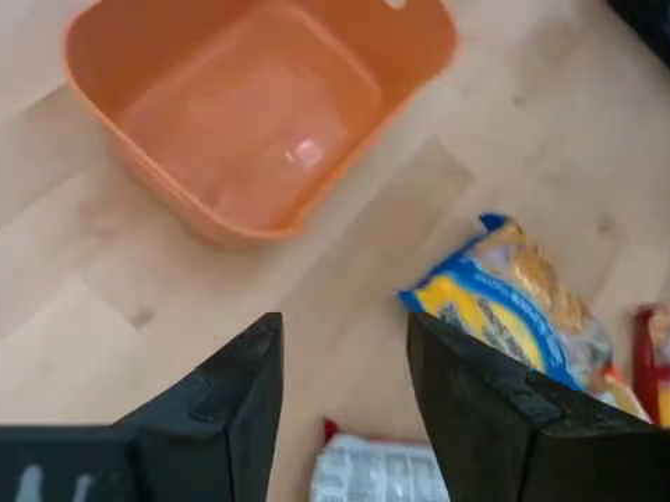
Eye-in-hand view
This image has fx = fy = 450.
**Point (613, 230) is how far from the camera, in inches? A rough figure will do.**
16 inches.

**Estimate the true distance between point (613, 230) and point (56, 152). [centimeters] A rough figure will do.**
About 43 centimeters.

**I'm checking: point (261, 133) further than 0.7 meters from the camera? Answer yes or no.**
no

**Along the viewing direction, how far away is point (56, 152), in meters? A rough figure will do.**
The camera is 0.25 meters from point (56, 152).

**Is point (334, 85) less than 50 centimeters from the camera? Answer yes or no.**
yes

